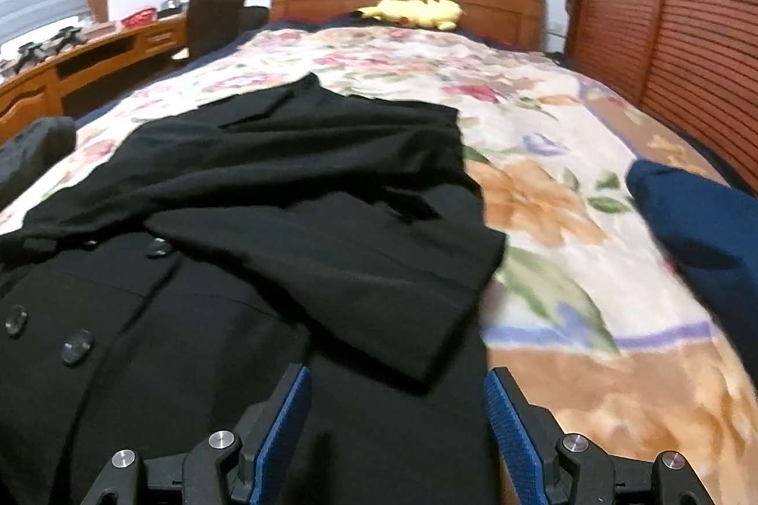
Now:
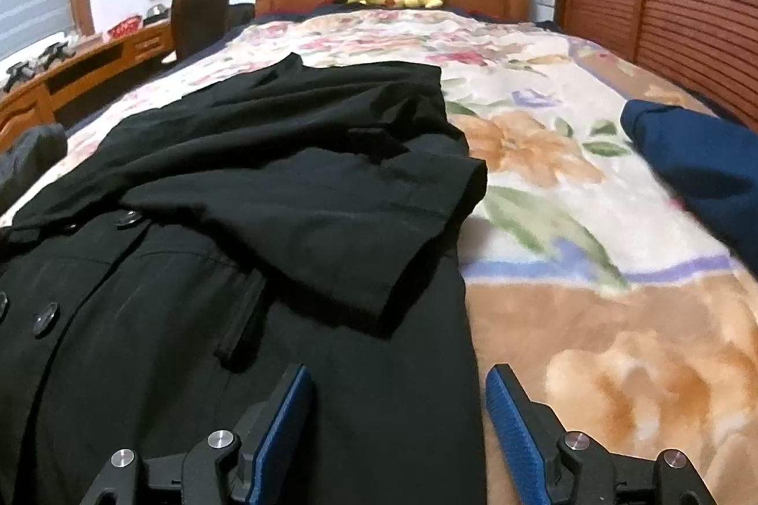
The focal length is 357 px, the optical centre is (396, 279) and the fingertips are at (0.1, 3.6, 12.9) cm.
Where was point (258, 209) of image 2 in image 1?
[303, 265]
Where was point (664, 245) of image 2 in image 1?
[653, 311]
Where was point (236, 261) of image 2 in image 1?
[279, 312]
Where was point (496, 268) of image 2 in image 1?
[510, 333]
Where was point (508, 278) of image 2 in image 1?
[520, 343]
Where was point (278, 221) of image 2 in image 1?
[325, 282]
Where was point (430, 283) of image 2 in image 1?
[460, 350]
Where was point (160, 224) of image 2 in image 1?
[192, 259]
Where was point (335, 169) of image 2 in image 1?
[369, 225]
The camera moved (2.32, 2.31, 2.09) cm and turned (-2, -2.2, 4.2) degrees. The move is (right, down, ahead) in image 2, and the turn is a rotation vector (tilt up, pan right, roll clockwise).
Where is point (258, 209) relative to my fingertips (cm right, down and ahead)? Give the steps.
In image 1: (303, 265)
Lens distortion: too large to triangulate
Depth: about 15.0 cm
Right of the camera: about -6.2 cm
Down from the camera: about -3.2 cm
From the fingertips = (right, down, depth) - fingertips = (-6.2, -3.2, 15.0) - (0.1, 3.6, 12.9) = (-6.3, -6.8, 2.1) cm
Between the fingers? no
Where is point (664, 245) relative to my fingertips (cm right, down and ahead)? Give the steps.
In image 1: (653, 311)
Lens distortion: too large to triangulate
Depth: about 17.7 cm
Right of the camera: about 16.9 cm
Down from the camera: about -2.1 cm
From the fingertips = (right, down, depth) - fingertips = (16.9, -2.1, 17.7) - (0.1, 3.6, 12.9) = (16.8, -5.7, 4.8) cm
Between the fingers? no
